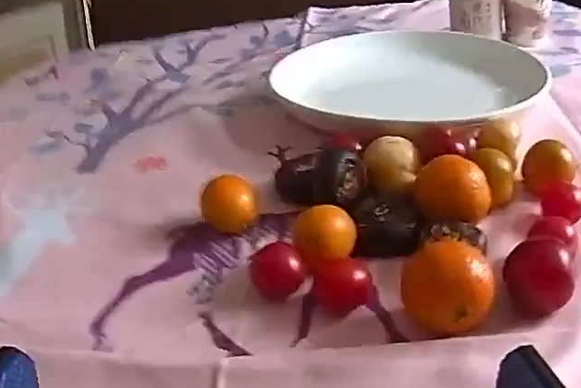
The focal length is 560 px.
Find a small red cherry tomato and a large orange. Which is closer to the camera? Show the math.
Small red cherry tomato: pixel (343, 281), depth: about 28.1 cm
Large orange: pixel (448, 285), depth: about 24.5 cm
Depths: 24.5 < 28.1
Closer: large orange
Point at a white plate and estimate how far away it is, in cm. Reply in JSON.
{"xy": [377, 82], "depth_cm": 54.7}
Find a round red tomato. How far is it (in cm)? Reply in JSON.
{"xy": [540, 264], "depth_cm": 25.1}
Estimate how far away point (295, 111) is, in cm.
44.7
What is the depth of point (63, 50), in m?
1.323
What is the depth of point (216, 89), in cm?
61.2
